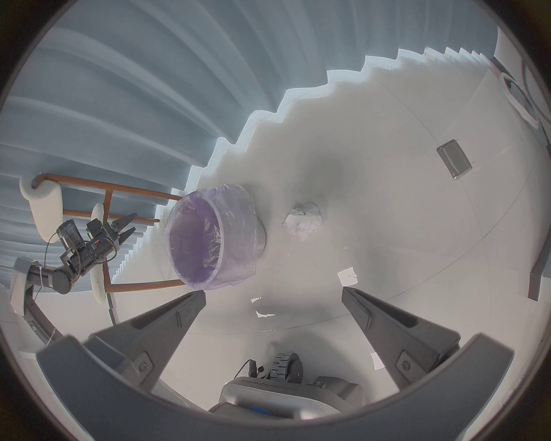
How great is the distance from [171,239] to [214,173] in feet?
1.26

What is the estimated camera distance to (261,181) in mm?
549

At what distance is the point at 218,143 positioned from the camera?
0.65m

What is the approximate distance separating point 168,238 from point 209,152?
448 millimetres

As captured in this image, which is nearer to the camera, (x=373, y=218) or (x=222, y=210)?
(x=222, y=210)

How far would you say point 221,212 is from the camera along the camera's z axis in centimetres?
30.6

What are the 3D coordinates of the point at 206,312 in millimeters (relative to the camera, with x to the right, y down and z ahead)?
(-325, 431, 599)

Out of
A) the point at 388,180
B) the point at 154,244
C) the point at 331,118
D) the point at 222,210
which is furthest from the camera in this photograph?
the point at 154,244

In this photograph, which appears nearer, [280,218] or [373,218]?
[373,218]

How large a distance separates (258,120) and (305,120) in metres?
0.22

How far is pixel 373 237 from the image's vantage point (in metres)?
0.38

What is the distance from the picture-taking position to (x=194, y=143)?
535 millimetres

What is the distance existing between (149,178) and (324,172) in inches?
28.09

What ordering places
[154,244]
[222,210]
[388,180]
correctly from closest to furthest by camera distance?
[222,210] → [388,180] → [154,244]

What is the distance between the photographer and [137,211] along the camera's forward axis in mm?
704

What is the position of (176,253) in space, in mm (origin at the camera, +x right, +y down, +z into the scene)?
(-277, 92, 368)

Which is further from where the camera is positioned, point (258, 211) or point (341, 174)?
point (258, 211)

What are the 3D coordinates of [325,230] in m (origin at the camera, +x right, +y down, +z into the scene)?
(0.156, 0.027, 0.441)

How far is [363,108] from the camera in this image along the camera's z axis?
1.371 feet

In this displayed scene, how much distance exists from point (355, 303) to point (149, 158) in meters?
0.78

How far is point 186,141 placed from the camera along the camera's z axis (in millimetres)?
499

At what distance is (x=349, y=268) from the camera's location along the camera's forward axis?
40.0 centimetres

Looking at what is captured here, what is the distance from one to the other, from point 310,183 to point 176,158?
61.6 cm
